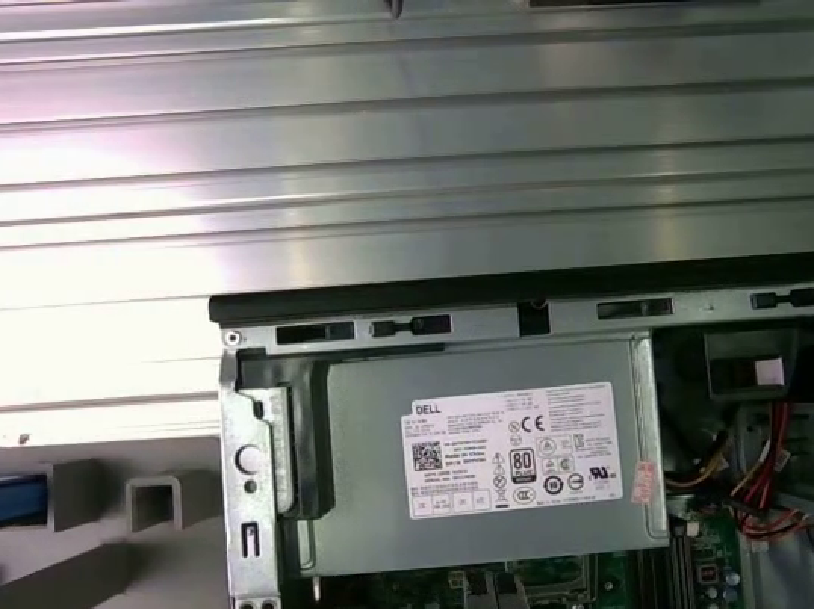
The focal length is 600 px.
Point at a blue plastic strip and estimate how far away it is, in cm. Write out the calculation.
Position in the image: (3, 500)
Edges: (5, 477), (10, 525)
Size in pixels = sqrt((10 - 5)**2 + (525 - 477)**2) = 48 px
Actual size ~ 2.5 cm
Distance from the camera = focal length * actual size / size in pixels = 600 * 2.5 / 48 = 31.2 cm
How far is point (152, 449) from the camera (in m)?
0.366
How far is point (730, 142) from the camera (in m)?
0.389
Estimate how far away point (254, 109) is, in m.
0.383
